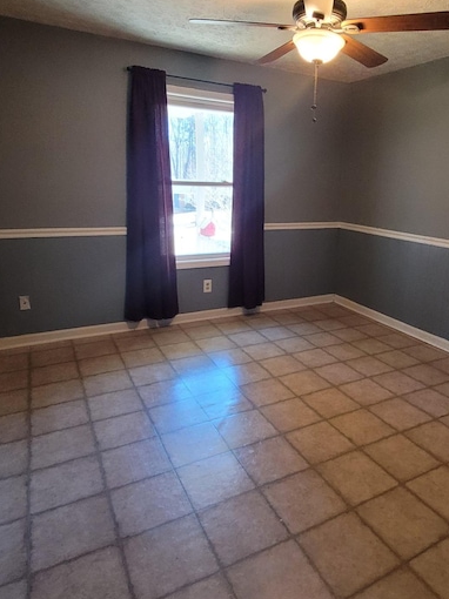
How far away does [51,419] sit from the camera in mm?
2535

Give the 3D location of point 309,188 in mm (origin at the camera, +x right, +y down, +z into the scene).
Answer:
(925, -1193, 4134)

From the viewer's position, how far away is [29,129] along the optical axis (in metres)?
3.14

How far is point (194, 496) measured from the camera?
1915 mm

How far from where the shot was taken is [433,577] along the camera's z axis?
1453 millimetres

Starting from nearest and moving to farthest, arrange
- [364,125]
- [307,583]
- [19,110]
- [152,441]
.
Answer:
[307,583] < [152,441] < [19,110] < [364,125]

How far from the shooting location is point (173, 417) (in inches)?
98.6

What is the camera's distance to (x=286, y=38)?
2.83 metres

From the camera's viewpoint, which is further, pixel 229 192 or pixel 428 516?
pixel 229 192

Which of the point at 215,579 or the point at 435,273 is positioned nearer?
the point at 215,579

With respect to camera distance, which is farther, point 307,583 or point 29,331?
point 29,331

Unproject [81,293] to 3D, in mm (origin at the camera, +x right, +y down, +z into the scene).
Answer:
(-1140, -77, 3578)

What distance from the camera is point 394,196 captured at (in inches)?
140

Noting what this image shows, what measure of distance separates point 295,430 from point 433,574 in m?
0.95

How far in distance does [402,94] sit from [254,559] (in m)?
3.61

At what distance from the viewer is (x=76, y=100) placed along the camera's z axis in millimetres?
3194

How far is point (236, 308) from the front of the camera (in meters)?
4.15

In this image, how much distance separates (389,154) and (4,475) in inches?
143

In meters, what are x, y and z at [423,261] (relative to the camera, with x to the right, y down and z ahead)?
(1.76, -0.34, 3.32)

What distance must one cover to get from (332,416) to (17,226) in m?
2.67

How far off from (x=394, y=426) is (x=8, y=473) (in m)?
1.97

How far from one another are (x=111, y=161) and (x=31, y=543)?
263cm

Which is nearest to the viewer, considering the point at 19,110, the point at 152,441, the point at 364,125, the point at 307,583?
the point at 307,583
